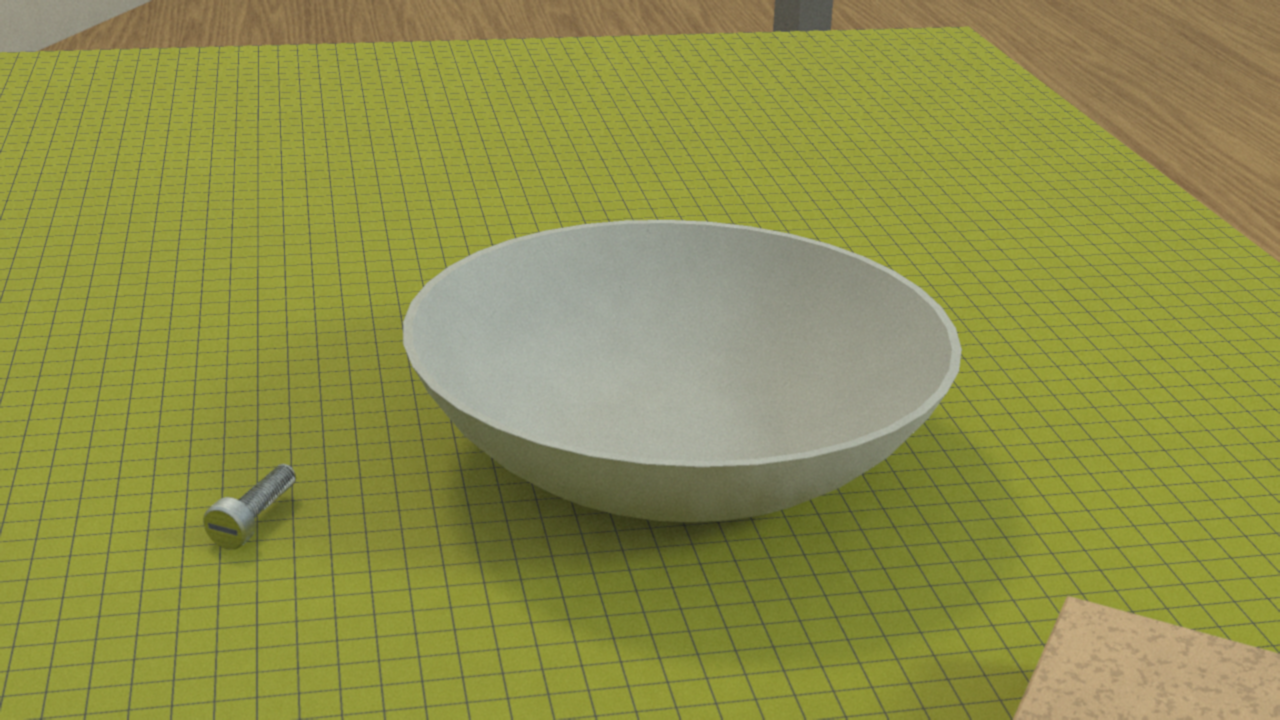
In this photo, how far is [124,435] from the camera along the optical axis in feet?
1.89

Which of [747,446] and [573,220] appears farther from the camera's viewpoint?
[573,220]

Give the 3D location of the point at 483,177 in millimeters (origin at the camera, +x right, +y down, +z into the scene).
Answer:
(-75, -87, 806)

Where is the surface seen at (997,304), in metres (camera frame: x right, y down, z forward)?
(0.147, -0.023, 0.694)

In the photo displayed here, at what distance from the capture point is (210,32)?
398.9 cm

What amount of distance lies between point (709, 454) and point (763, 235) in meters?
0.10

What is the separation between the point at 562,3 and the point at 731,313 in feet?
12.47

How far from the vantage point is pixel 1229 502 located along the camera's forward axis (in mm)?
560

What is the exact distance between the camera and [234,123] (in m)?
0.86

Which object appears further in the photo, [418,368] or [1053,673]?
[418,368]

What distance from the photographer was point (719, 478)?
1.576 ft

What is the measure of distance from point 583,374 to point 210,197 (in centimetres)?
25.2

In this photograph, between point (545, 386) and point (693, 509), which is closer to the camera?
point (693, 509)

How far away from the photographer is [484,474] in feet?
1.84

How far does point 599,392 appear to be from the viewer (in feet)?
1.99

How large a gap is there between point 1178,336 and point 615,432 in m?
0.24

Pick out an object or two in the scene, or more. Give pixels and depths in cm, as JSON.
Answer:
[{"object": "bolt", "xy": [241, 514], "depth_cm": 51.1}]

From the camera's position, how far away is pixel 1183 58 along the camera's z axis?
4.04 meters
